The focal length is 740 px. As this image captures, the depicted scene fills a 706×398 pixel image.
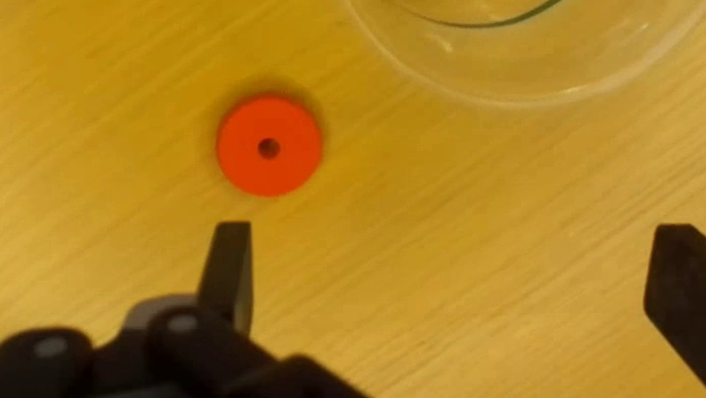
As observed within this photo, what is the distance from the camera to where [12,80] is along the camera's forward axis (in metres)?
0.243

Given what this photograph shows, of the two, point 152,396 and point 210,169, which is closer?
point 152,396

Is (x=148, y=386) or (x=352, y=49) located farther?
(x=352, y=49)

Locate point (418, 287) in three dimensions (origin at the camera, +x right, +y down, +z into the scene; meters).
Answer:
(0.025, 0.035, 0.299)

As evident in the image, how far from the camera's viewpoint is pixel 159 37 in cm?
24.7

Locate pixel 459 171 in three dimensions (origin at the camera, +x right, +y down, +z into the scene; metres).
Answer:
(0.040, -0.011, 0.285)

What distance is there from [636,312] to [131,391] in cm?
26.1

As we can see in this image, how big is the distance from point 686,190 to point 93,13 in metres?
0.237

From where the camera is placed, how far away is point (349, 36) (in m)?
0.259

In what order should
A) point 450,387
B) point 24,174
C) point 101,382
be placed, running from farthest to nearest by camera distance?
point 450,387
point 24,174
point 101,382

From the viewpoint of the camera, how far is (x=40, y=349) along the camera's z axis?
0.342 feet

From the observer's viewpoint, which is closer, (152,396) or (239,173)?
(152,396)

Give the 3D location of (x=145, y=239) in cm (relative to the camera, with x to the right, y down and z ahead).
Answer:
(-7.7, 1.5, 27.1)

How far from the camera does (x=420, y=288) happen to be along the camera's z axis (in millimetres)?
299

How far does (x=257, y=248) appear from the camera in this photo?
28.1 cm

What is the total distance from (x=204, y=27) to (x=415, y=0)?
7.4 cm

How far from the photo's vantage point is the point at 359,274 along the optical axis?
292mm

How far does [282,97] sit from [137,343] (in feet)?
0.497

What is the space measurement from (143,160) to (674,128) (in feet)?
0.666

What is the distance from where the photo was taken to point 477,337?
0.312 meters

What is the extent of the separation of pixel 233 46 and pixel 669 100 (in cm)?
16.8

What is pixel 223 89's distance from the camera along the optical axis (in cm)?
25.7

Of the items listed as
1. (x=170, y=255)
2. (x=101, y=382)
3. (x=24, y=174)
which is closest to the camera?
(x=101, y=382)
